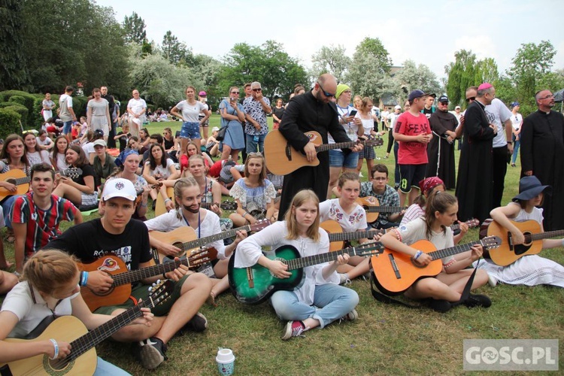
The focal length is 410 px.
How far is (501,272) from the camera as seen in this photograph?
436 cm

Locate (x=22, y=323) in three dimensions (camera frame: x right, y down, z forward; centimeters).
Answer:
(-150, 78, 240)

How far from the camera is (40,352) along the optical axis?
7.43ft

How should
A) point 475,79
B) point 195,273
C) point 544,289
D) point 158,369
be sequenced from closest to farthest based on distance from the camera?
1. point 158,369
2. point 195,273
3. point 544,289
4. point 475,79

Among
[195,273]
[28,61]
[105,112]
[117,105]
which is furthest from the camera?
[28,61]

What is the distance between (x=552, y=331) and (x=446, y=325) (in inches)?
33.3

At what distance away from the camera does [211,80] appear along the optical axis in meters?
70.4

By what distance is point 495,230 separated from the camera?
4.33 m

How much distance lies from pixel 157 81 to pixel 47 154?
140 feet

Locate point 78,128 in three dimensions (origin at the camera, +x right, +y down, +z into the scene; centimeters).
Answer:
(-715, -210, 1459)

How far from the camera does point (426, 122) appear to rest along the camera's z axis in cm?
624

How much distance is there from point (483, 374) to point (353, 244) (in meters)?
2.42

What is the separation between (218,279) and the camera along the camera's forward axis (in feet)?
13.9

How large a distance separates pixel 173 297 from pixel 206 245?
77 cm

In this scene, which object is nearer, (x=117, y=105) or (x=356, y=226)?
(x=356, y=226)

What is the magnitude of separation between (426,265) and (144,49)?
72838 mm

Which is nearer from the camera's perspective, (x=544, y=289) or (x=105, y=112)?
(x=544, y=289)

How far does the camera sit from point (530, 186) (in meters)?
4.43

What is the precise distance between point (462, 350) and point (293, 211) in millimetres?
1705

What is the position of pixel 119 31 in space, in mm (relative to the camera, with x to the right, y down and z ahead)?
(-17791, -17051, 45344)

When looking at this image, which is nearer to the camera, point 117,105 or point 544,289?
point 544,289

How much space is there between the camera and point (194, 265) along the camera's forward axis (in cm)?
317

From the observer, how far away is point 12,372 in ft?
7.41
